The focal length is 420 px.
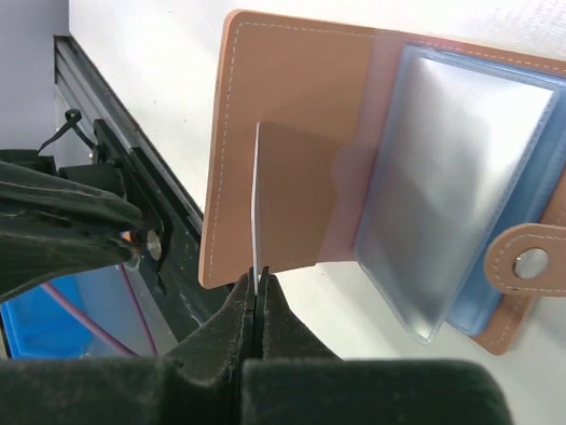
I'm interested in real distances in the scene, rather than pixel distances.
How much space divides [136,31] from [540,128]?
0.35 m

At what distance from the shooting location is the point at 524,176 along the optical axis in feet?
0.43

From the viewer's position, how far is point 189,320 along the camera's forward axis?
0.39m

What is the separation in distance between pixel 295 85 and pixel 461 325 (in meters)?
0.11

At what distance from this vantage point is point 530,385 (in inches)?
6.10

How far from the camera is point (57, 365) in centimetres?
3.3

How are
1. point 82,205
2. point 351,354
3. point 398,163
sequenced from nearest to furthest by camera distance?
1. point 82,205
2. point 398,163
3. point 351,354

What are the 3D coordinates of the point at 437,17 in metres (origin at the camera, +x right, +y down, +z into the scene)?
(0.058, -0.074, 0.162)

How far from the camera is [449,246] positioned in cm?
15.2

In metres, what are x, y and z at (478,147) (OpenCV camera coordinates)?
(0.064, -0.021, 0.140)

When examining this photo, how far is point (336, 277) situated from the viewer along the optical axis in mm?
228

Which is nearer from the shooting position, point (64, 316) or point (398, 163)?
point (398, 163)

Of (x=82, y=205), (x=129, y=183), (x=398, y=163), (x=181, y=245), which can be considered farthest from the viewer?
(x=129, y=183)

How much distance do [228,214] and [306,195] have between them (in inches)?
1.32

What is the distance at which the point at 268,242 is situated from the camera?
17.0 centimetres

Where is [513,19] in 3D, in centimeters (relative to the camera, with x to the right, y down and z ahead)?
(7.6, -6.4, 14.1)

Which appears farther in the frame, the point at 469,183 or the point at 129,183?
the point at 129,183

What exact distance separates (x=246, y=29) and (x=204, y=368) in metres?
0.10

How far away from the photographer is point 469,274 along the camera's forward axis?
15.5 cm

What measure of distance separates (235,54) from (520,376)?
154 mm

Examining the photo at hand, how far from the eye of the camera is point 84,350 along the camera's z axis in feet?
2.39

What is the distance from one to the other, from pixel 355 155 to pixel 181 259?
0.819ft

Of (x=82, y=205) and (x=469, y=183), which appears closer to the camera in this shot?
(x=82, y=205)
